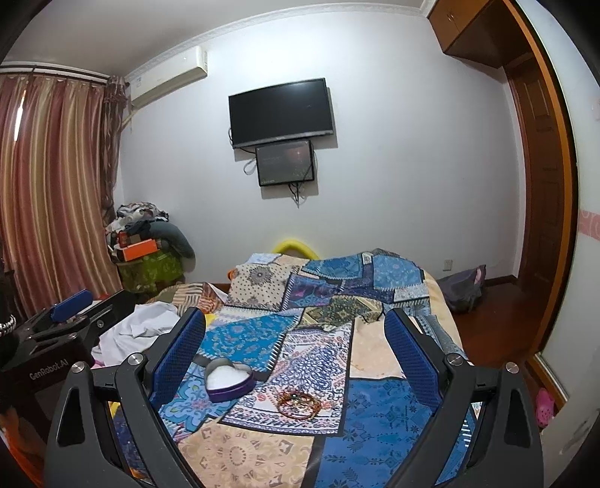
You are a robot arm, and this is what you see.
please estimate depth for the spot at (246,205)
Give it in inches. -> 68.2
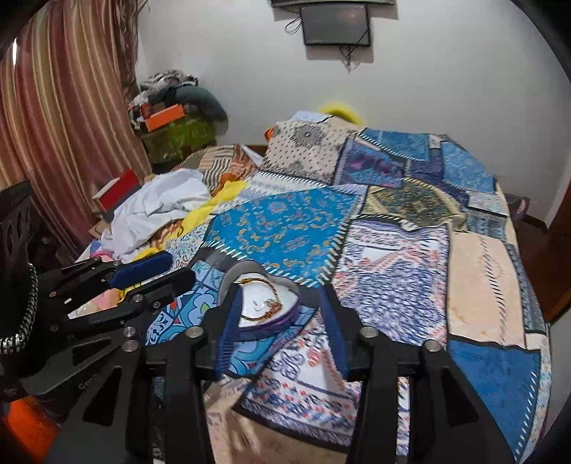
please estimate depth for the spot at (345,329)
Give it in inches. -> 3.2
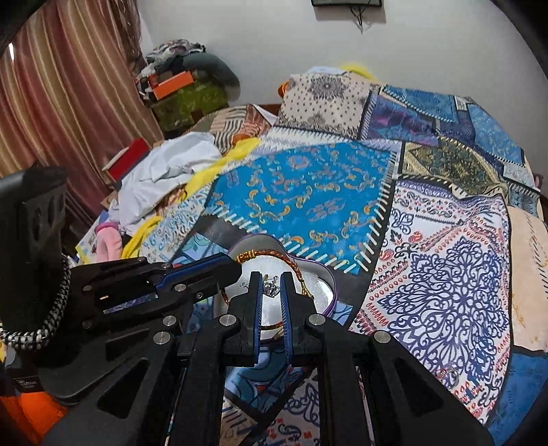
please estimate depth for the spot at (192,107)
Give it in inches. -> 49.5
